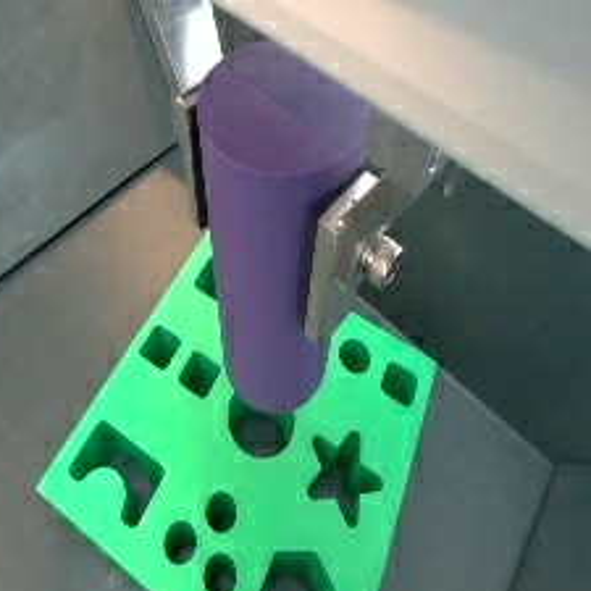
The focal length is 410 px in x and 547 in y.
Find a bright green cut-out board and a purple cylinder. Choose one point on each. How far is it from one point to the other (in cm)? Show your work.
Bright green cut-out board: at (161, 413), depth ≈ 31.7 cm
Purple cylinder: at (279, 137), depth ≈ 11.4 cm
Offset in the image plane ≈ 11.5 cm
Depth offset = 31.7 - 11.4 = 20.3 cm
Distance = sqrt(offset in the image plane^2 + depth offset^2) = sqrt(11.5^2 + 20.3^2) = 23.3 cm
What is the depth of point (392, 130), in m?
0.095
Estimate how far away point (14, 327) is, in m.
0.405
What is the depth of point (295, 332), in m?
0.153
